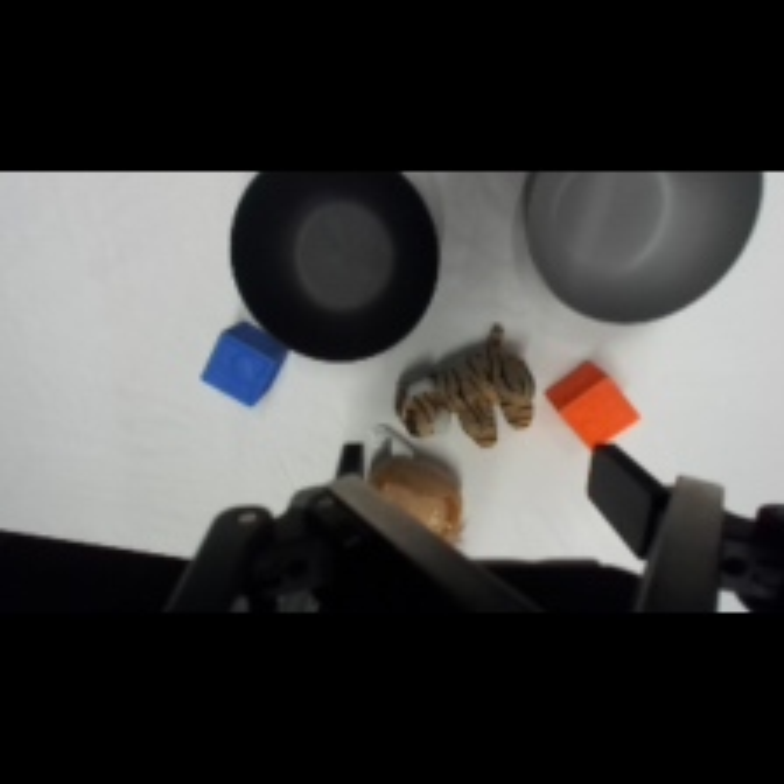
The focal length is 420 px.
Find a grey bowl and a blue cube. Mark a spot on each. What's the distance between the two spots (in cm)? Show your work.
Grey bowl: pixel (642, 239), depth ≈ 39.2 cm
Blue cube: pixel (243, 365), depth ≈ 39.8 cm
Gap across the image ≈ 38.9 cm
Depth gap = 39.8 − 39.2 = 0.6 cm
Straight-line distance = √(gap across the image² + depth gap²) = √(38.9² + 0.6²) = 38.9 cm
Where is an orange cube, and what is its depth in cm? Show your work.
Pixel: (593, 404)
Edges: (569, 376), (615, 433)
Apparent size = √((615 − 569)² + (433 − 376)²) = 73 px
Actual size ≈ 6.9 cm
Depth = focal length × actual size / apparent size = 420 × 6.9 / 73 = 39.7 cm
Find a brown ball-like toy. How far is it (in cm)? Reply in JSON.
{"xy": [421, 495], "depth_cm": 41.4}
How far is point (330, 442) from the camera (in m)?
0.475
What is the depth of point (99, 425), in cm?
48.0
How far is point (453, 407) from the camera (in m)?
0.400
